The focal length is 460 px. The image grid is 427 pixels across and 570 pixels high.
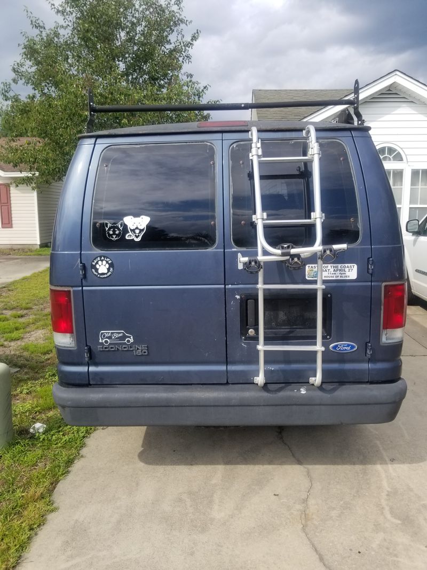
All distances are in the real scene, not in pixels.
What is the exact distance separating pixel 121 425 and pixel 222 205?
1.52 meters

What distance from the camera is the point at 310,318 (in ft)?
9.50

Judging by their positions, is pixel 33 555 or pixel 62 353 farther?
pixel 62 353

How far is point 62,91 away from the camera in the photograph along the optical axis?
12.9m

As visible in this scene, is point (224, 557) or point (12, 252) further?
point (12, 252)

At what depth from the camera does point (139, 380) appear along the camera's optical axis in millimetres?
2959

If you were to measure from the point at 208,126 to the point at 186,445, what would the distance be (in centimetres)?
236

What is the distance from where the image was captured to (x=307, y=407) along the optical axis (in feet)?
9.35

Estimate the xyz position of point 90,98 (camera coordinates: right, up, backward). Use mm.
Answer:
(-896, 1360, -3361)

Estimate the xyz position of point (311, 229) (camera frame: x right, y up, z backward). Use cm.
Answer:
(60, 34, -283)

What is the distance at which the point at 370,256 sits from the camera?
2816 mm

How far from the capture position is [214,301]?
288 centimetres

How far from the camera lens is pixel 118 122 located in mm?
11641

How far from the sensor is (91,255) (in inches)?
113

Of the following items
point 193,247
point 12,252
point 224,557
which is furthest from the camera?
point 12,252

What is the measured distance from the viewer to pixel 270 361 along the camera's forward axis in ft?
9.57

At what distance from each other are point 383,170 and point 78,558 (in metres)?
2.85

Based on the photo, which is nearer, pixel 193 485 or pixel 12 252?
pixel 193 485

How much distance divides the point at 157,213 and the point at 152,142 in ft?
1.55

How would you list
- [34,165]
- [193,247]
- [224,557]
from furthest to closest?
[34,165]
[193,247]
[224,557]

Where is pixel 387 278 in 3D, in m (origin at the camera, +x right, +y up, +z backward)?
(1.07, 0.04, -2.83)

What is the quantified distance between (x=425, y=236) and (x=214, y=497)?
5.70 m

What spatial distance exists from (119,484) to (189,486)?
1.56ft
